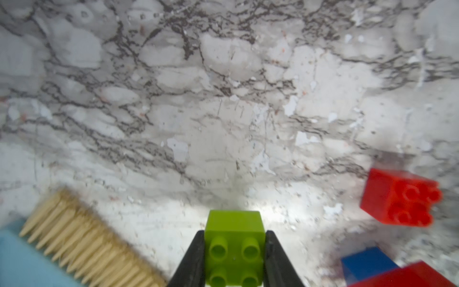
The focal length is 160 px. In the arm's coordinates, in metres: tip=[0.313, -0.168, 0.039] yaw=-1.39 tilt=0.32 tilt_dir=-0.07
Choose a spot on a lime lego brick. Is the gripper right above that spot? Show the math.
Lime lego brick: pixel (235, 249)
Where the gripper would land: (231, 237)
Offset right in the image ≈ 0.001 m
Offset up in the image ≈ 0.006 m (measured in the arm's xy plane; from this camera angle, the point appears below the landing spot)
Image right, in the arm's axes = (cos(yaw), sin(yaw)) = (cos(-1.39), sin(-1.39)) = (0.180, -0.984)
Image up, in the arm's axes = (-sin(yaw), cos(yaw)) = (0.984, 0.180)
Move = offset right · image right + offset up · image up = 0.001 · (0.180, -0.984) + 0.006 · (0.984, 0.180) = (0.006, 0.000) m
Target = tip + move = (0.313, -0.168) + (0.006, 0.000) = (0.319, -0.168) m
Distance to move = √(0.006² + 0.000²) = 0.006 m
Lined up (within 0.02 m)? 0.006 < 0.02, so yes
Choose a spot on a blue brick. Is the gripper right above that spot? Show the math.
Blue brick: pixel (367, 263)
Where the gripper would land: (231, 237)
Offset right in the image ≈ 0.105 m
Offset up in the image ≈ -0.037 m
Image right, in the arm's axes = (cos(yaw), sin(yaw)) = (cos(-1.39), sin(-1.39)) = (0.180, -0.984)
Image up, in the arm's axes = (-sin(yaw), cos(yaw)) = (0.984, 0.180)
Move = offset right · image right + offset up · image up = 0.105 · (0.180, -0.984) + (-0.037) · (0.984, 0.180) = (-0.018, -0.110) m
Target = tip + move = (0.313, -0.168) + (-0.018, -0.110) = (0.295, -0.278) m
Distance to move = √((-0.018)² + (-0.110)²) = 0.111 m
Lined up (within 0.02 m)? 0.111 ≥ 0.02, so no
